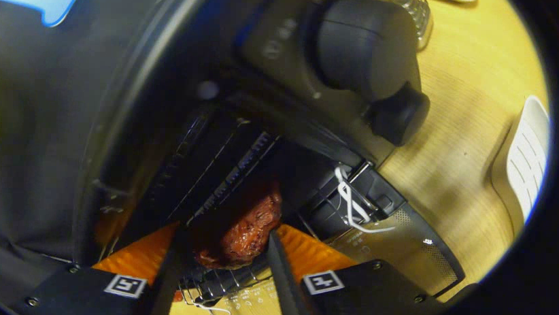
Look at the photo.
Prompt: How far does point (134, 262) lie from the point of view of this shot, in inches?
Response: Point (134, 262) is at a depth of 2.8 in.

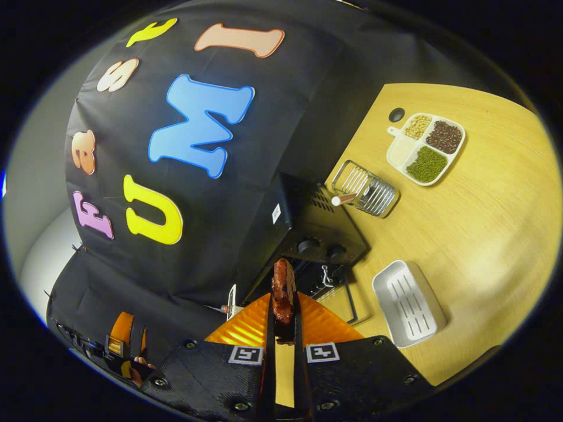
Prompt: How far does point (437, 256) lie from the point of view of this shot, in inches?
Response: Point (437, 256) is at a depth of 8.2 in.

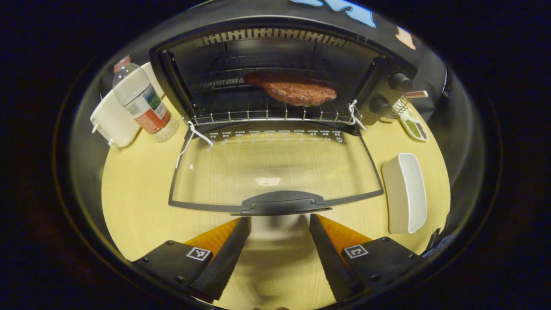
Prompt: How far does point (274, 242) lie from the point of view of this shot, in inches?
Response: Point (274, 242) is at a depth of 5.7 in.

